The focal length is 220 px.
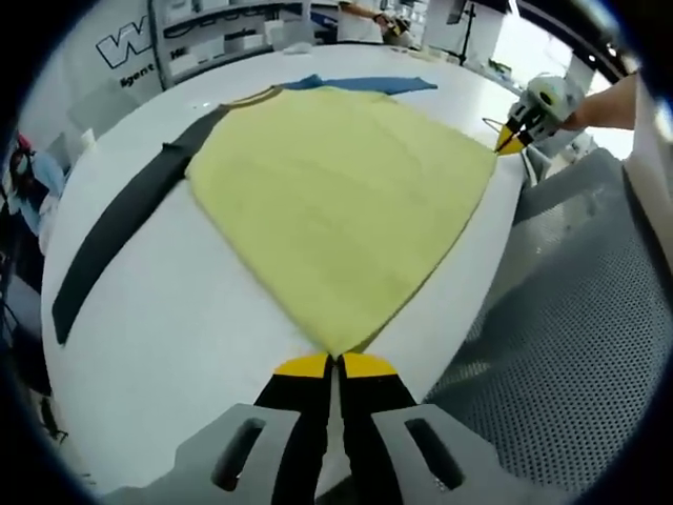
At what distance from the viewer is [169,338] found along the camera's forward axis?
12.1cm

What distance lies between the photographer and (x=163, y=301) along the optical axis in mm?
134

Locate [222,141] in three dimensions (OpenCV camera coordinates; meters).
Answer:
(-0.154, -0.144, 0.236)

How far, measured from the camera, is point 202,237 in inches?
6.55

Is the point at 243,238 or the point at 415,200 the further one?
the point at 415,200

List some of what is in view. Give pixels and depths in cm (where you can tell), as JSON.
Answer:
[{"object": "yellow garment", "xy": [337, 200], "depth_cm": 19.0}, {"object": "round white table", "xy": [180, 337], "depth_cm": 12.3}, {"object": "blue sleeve", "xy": [368, 84], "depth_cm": 38.8}, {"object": "dark sleeve", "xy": [116, 225]}]

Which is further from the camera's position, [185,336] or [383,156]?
[383,156]

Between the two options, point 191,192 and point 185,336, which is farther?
point 191,192

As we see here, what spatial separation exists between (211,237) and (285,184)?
0.082 meters

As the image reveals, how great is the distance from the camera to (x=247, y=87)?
37.5cm

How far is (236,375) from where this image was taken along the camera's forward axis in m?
0.116

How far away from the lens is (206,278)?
148 millimetres

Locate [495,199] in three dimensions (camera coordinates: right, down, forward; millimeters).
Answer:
(188, -64, 219)

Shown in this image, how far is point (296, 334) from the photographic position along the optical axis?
13.4 cm

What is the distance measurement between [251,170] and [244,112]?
178 mm

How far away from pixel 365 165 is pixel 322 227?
0.093 meters

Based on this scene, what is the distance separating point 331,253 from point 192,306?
0.113m

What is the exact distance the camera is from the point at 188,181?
0.202m
